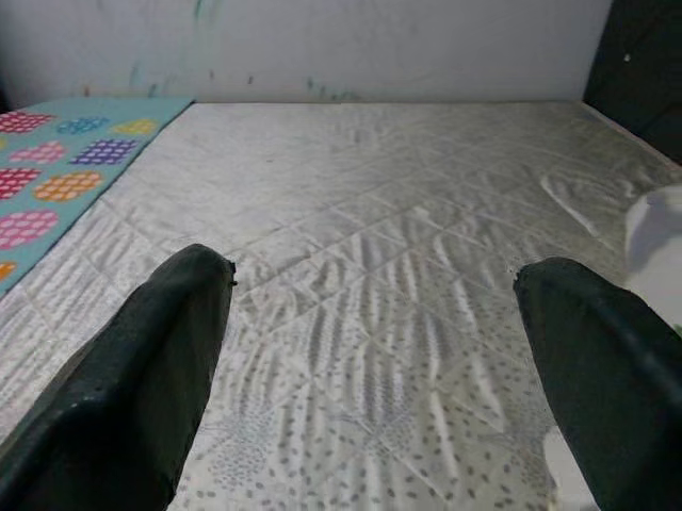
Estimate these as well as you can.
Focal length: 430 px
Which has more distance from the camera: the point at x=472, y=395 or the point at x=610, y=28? the point at x=610, y=28
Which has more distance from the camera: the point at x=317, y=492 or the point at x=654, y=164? the point at x=654, y=164
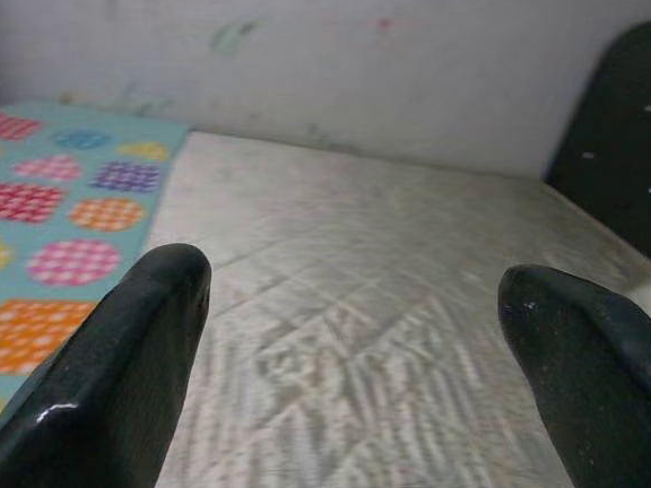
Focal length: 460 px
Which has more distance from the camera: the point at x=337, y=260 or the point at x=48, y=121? the point at x=48, y=121
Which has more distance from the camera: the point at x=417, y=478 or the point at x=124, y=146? the point at x=124, y=146
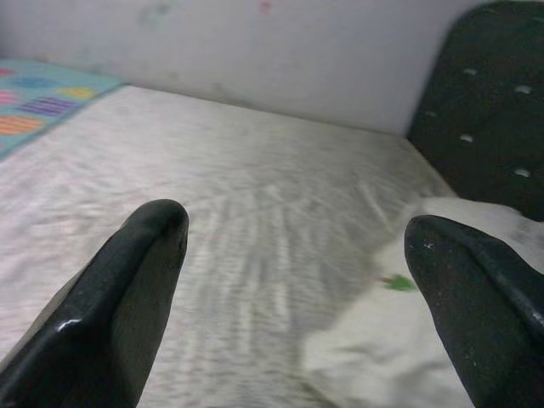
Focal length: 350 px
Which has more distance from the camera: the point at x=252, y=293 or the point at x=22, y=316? the point at x=252, y=293
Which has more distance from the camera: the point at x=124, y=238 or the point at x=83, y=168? the point at x=83, y=168
